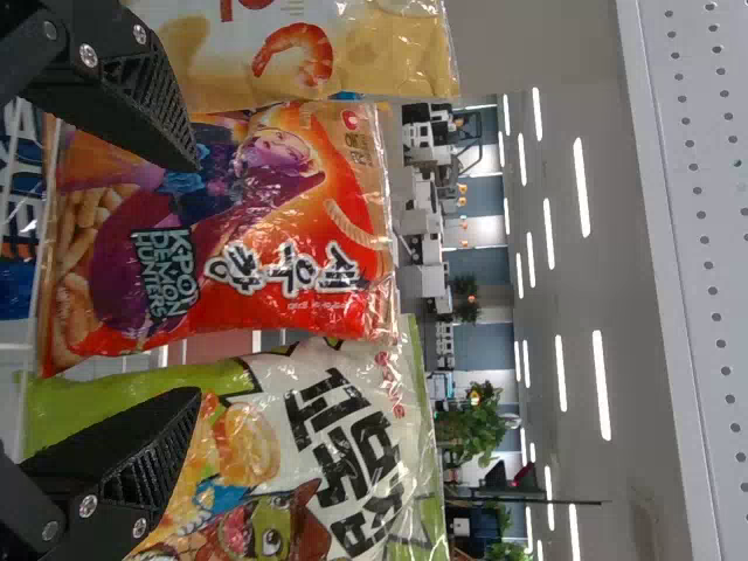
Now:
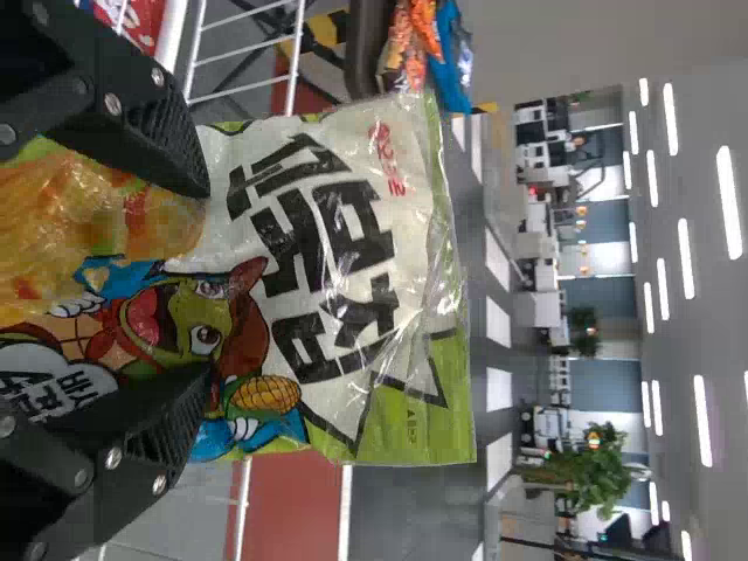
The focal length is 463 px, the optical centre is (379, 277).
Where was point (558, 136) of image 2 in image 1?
[440, 116]
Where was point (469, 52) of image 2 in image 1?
hidden
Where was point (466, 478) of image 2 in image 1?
hidden
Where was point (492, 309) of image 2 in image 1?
hidden
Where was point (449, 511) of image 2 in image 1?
hidden
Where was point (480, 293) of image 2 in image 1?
hidden
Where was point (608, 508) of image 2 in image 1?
[487, 456]
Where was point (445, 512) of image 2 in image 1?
hidden
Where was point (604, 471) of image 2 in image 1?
[484, 424]
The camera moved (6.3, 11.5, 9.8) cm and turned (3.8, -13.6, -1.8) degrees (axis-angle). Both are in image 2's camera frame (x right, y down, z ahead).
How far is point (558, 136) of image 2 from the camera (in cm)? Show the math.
Same point in image 1: (440, 116)
Lens distortion: small
Corrected for the turn = (440, 116) rotated by (-3.8, 13.6, 1.8) degrees = (560, 145)
Disparity in y = 145 - 136 = 9 px, too small to triangulate
Depth ≈ 766.2 cm
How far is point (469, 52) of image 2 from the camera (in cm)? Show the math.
Same point in image 1: hidden, so can't triangulate
Depth ≈ 159.2 cm
